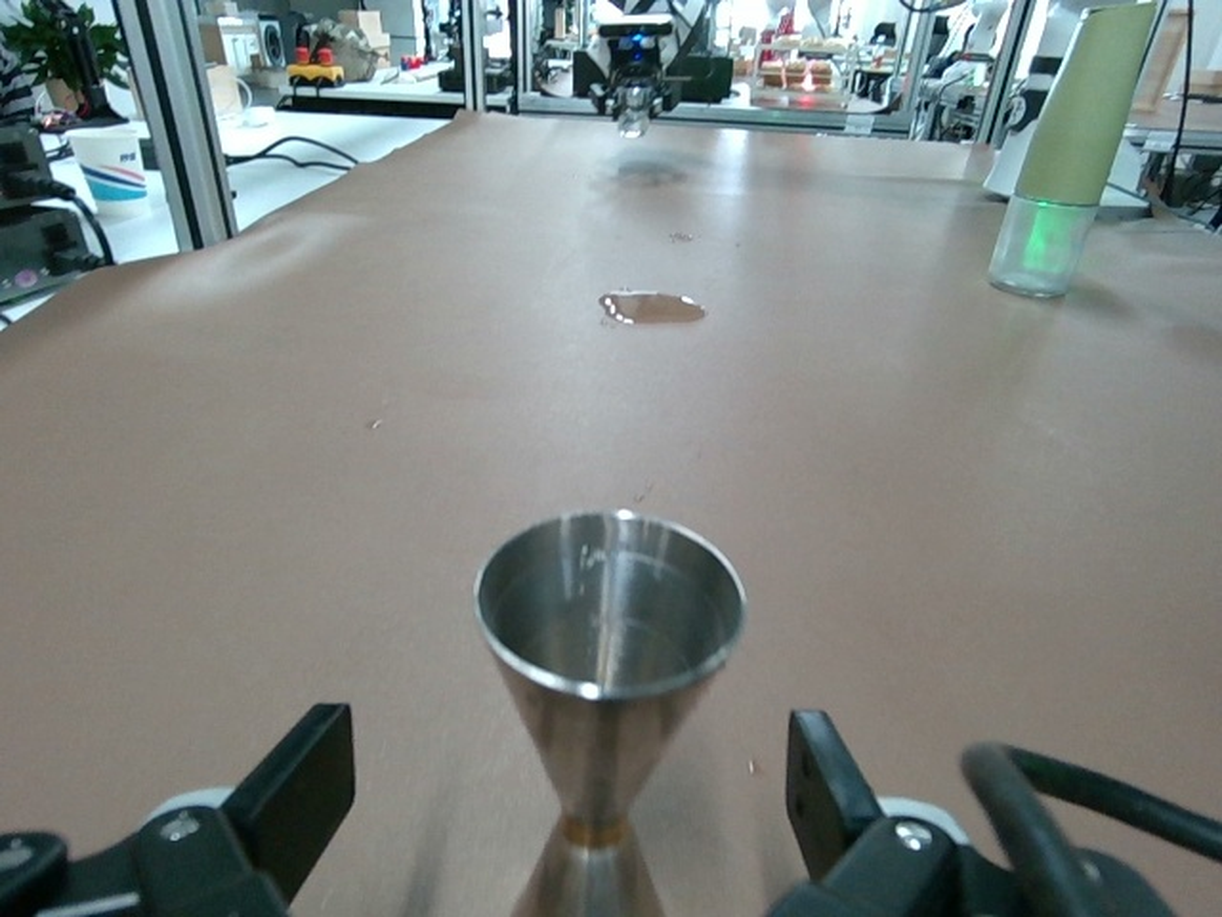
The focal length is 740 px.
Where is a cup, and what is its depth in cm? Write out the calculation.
Location: (107, 151)
Endpoints: (84, 175), (141, 166)
Apparent size = sqrt((141 - 84)^2 + (175 - 166)^2) = 58 px
True size ≈ 5.9 cm
Distance from the camera = focal length * true size / apparent size = 740 * 5.9 / 58 = 75.3 cm
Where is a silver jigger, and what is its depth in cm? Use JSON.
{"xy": [608, 612], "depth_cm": 15.0}
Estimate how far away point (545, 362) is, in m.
0.507
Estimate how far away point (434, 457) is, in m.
0.391
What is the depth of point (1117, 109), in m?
0.610
